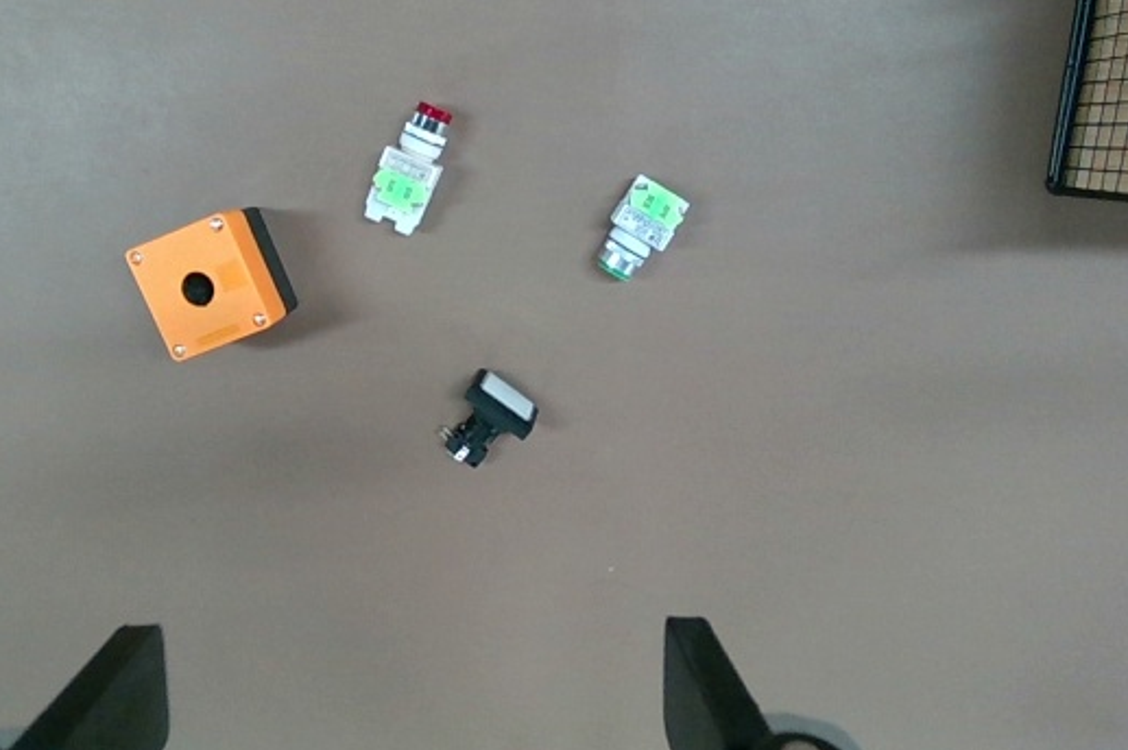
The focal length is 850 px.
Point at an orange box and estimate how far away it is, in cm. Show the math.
Pixel: (212, 280)
Edges: (149, 309), (278, 255)
Size in the image = √((278 − 149)² + (309 − 255)²) = 140 px
Physical size ≈ 8.8 cm
Distance from the camera = focal length × physical size ÷ size in the image = 850 × 8.8 ÷ 140 = 53.4 cm
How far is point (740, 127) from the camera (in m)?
0.54
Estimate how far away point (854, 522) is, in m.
0.59
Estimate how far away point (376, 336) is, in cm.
59.0
